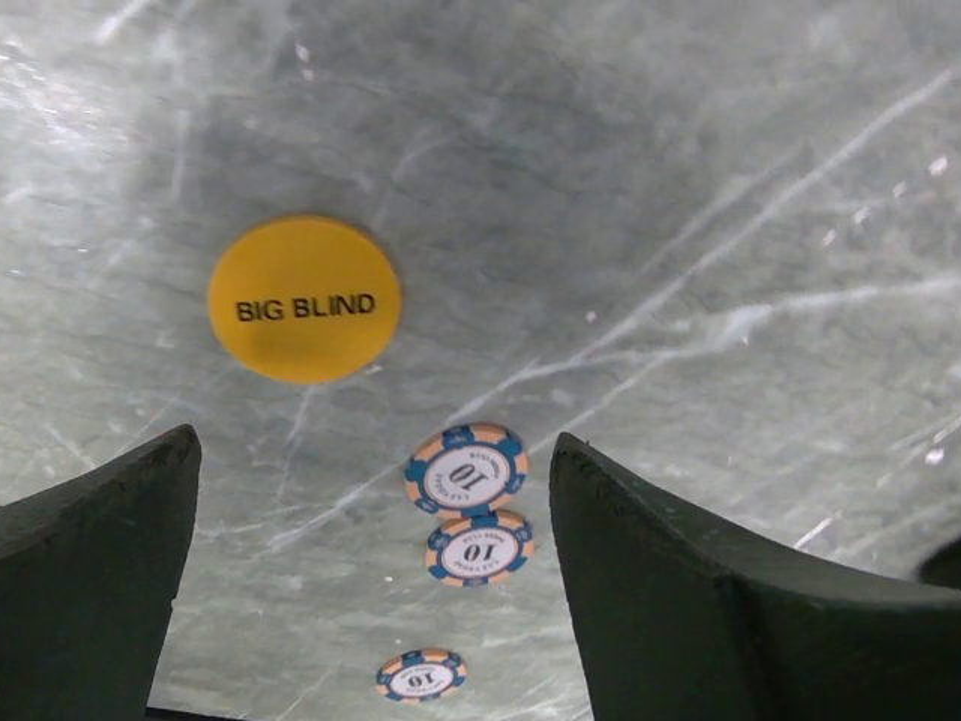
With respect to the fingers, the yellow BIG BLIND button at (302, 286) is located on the left.
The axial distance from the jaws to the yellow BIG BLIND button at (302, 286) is 4 centimetres.
